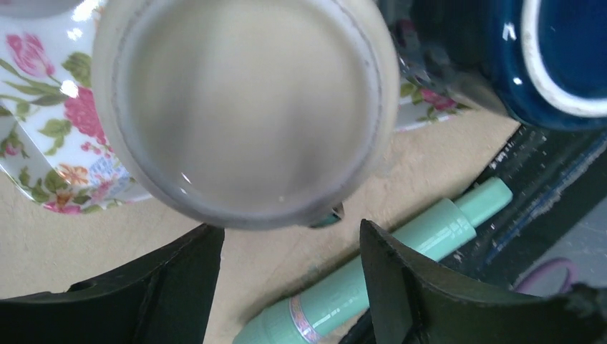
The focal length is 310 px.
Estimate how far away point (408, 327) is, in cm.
7.9
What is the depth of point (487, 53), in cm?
8.7
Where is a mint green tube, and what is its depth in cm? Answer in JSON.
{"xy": [435, 231], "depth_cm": 20.6}
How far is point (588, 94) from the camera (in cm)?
9.0
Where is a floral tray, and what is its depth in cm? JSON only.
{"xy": [44, 143], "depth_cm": 16.1}
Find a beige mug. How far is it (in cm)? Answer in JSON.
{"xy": [244, 107], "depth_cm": 8.1}
